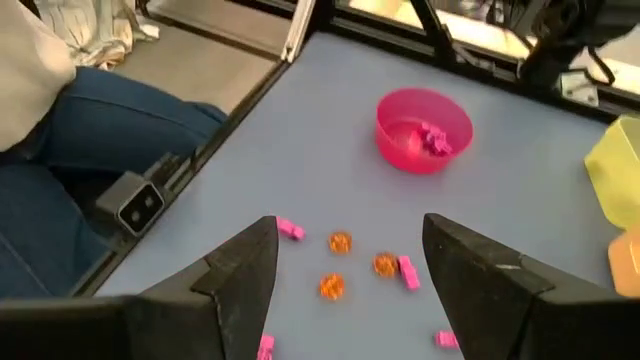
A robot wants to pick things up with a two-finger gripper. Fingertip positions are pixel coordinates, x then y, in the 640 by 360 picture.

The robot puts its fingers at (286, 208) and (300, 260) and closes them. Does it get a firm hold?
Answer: Yes

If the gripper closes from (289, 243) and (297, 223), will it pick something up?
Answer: Yes

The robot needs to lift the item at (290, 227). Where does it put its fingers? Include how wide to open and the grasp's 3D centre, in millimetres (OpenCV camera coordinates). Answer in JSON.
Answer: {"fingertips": [[285, 247], [300, 221]], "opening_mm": 32, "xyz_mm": [-26, 56, 333]}

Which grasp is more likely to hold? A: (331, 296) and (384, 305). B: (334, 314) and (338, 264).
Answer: B

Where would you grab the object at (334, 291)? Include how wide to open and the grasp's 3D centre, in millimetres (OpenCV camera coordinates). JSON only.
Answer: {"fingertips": [[310, 278], [353, 296]], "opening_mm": 44, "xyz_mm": [12, 102, 305]}

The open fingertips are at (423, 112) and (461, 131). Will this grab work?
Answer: No

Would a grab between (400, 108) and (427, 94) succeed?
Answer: No

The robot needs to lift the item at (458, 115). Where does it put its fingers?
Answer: [[408, 139], [469, 155]]

